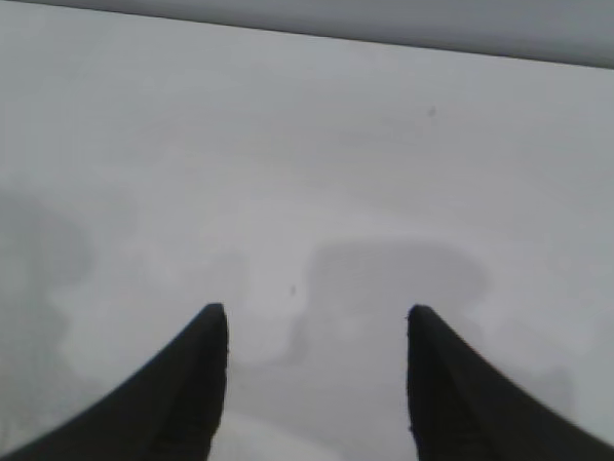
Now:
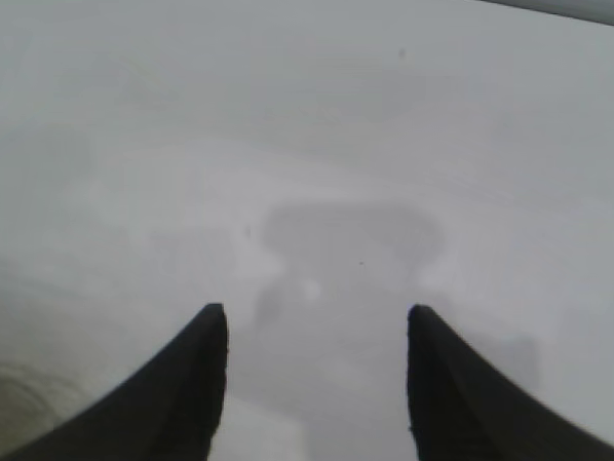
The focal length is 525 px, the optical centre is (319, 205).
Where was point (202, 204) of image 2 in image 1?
[248, 267]
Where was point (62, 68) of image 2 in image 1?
[116, 144]
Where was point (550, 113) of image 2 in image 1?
[589, 162]
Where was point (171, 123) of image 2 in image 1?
[218, 190]
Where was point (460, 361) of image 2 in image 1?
on the gripper
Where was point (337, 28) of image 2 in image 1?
[370, 91]
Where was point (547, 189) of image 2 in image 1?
[592, 239]
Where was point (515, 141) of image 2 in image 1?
[555, 191]
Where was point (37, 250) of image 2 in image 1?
[95, 316]
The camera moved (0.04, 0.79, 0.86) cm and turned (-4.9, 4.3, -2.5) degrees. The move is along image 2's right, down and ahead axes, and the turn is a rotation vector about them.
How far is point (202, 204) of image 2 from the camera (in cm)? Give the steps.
In image 1: (248, 267)
Lens distortion: small
Without the rotation = (248, 267) rotated by (4.9, -4.3, 2.5) degrees = (206, 218)
Shift in y = 218 - 204 = 14 px
Pixels from centre = 218 - 205 = 13 px
Depth = (focal length · move down - pixels from centre · move ahead) / shift = (525 · 0.79 - 13 · 0.86) / 14 = (414.75 - 11.18) / 14 = 403.57 / 14 = 28.8 cm
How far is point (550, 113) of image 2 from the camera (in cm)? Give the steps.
In image 1: (589, 162)
Lens distortion: small
Without the rotation = (589, 162) rotated by (4.9, -4.3, 2.5) degrees = (546, 129)
Shift in y = 129 - 113 = 16 px
Pixels from centre = 129 - 205 = -76 px
Depth = (focal length · move down - pixels from centre · move ahead) / shift = (525 · 0.79 - (-76) · 0.86) / 16 = (414.75 - (-65.36)) / 16 = 480.11 / 16 = 30.0 cm
